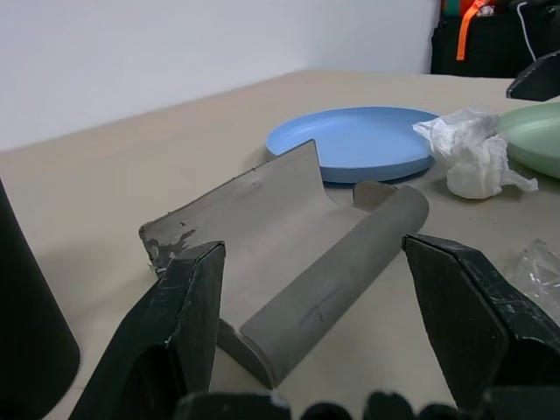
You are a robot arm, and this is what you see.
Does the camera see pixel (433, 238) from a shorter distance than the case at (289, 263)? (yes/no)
yes

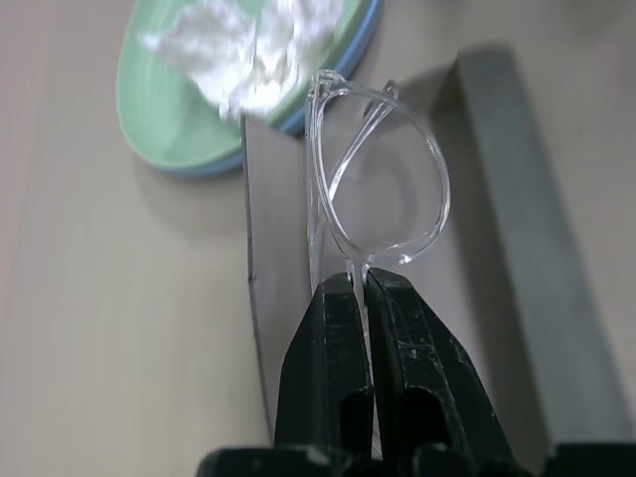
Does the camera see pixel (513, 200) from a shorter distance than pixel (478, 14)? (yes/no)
yes

